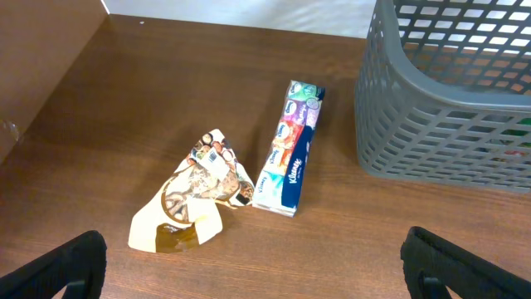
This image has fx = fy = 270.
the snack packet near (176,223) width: 11.7 cm
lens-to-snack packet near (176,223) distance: 42.3 cm
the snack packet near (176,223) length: 19.1 cm
